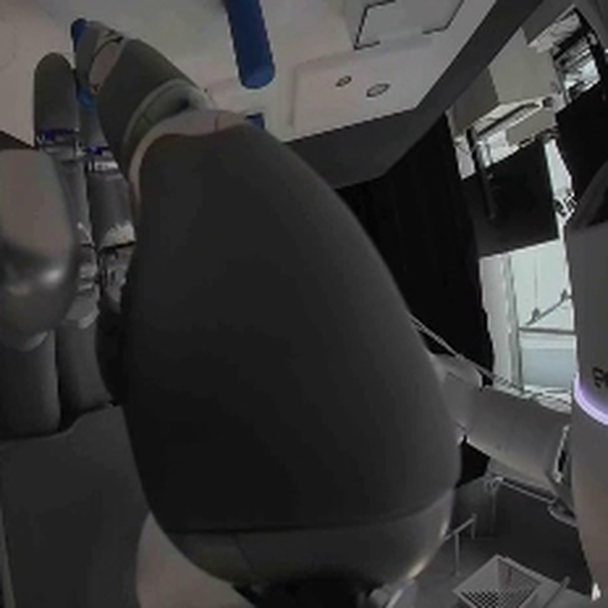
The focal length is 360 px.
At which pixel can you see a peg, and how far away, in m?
(247,30), 0.126 m

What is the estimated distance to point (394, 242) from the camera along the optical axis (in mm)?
1538

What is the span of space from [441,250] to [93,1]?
1.632m

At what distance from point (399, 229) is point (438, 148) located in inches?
13.72

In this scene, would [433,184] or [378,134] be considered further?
[433,184]

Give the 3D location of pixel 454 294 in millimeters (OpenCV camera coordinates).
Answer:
(677, -6, 1594)

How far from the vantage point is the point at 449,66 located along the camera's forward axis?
0.322 m

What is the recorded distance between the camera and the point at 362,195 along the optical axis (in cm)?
148.3

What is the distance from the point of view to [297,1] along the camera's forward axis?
0.540 feet

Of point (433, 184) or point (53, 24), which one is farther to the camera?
point (433, 184)

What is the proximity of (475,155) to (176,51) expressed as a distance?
1.709 m

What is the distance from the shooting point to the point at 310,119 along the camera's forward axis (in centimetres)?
33.1

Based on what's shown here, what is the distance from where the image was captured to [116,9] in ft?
0.354

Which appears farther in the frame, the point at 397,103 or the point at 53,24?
the point at 397,103

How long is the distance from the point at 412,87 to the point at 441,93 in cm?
7.7

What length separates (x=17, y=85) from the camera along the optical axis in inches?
5.26

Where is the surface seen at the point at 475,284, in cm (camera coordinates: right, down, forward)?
(78.3, -3.5, 159.4)

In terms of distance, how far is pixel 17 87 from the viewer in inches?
5.31
